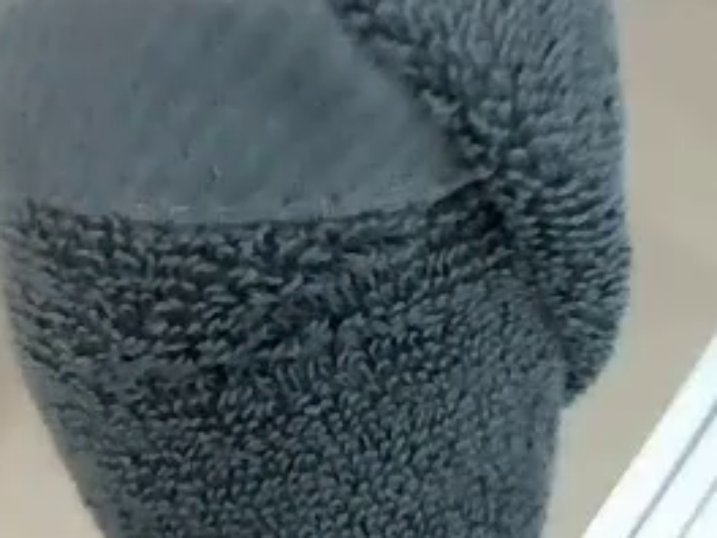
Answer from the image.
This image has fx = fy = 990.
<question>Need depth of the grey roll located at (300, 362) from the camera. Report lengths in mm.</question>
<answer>86mm</answer>
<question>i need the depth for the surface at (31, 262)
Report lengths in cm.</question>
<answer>8.5cm</answer>
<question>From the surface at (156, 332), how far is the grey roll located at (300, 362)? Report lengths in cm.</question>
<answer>1.3cm</answer>
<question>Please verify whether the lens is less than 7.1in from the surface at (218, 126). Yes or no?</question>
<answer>yes</answer>
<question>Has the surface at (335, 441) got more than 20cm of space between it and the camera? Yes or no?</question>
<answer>no</answer>
